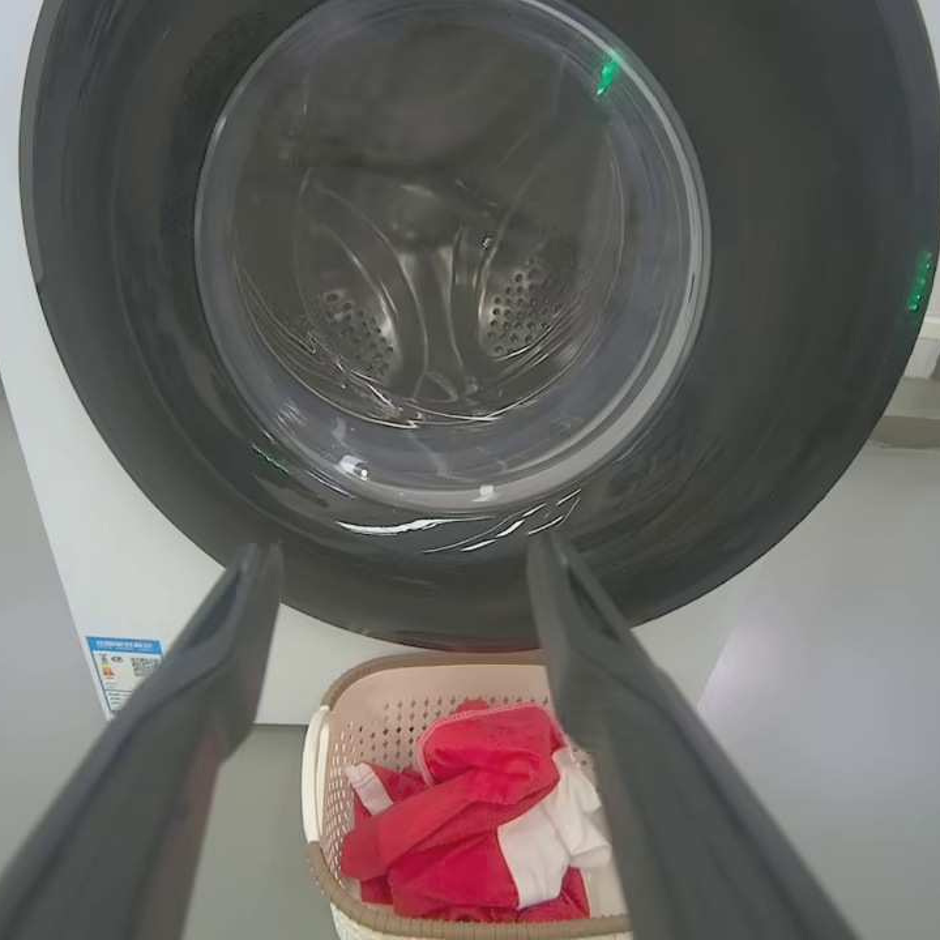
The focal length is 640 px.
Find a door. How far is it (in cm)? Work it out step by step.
Pixel: (808, 260)
Edges: (43, 323), (922, 323)
Size in pixels = 922 - 43 = 879 px
Actual size ≈ 47.5 cm
Depth = focal length * actual size / size in pixels = 640 * 47.5 / 879 = 34.6 cm
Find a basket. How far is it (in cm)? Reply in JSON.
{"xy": [379, 705], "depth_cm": 54.2}
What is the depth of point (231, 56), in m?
0.318
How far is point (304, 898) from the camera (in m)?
0.492
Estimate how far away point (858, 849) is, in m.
0.531
